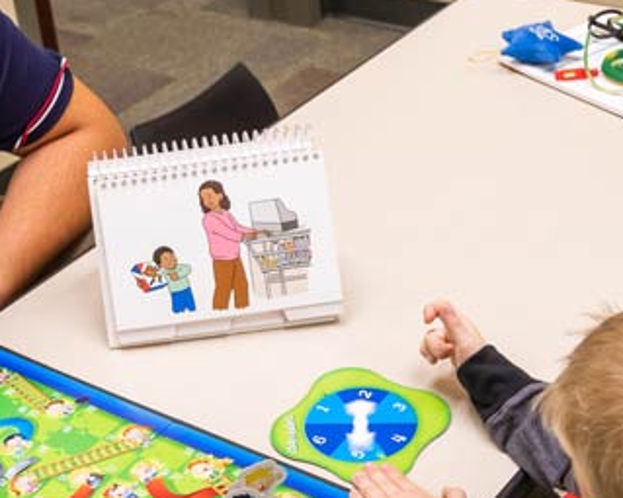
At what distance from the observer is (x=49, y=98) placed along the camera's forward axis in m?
1.75

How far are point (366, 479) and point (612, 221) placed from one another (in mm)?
524

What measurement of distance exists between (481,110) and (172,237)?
571 millimetres

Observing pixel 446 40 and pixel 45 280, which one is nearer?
pixel 45 280

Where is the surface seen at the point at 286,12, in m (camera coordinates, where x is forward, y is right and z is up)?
(3.92, -0.08, 0.74)

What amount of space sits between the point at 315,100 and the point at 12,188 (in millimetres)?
444

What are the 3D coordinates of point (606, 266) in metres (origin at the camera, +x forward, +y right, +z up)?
(1.37, 0.32, -0.02)

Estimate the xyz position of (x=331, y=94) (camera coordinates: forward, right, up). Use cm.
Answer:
(178, 3, 22)

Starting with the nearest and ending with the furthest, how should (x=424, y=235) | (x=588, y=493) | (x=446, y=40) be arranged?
(x=588, y=493), (x=424, y=235), (x=446, y=40)

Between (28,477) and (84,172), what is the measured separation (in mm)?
690

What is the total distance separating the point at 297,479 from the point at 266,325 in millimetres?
251

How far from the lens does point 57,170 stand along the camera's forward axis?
1.72 meters

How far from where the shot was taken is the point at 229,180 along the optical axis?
1.32 meters

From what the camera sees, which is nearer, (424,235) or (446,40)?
(424,235)

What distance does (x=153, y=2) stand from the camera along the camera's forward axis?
4.15 meters

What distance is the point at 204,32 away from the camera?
3.92 meters

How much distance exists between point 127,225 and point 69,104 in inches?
20.5

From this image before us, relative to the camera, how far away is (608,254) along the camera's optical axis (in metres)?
1.39

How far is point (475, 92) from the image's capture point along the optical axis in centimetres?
175

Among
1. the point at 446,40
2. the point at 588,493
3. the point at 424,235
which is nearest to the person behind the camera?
the point at 588,493

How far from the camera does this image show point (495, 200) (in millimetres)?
1501

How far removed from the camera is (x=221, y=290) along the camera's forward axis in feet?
4.26
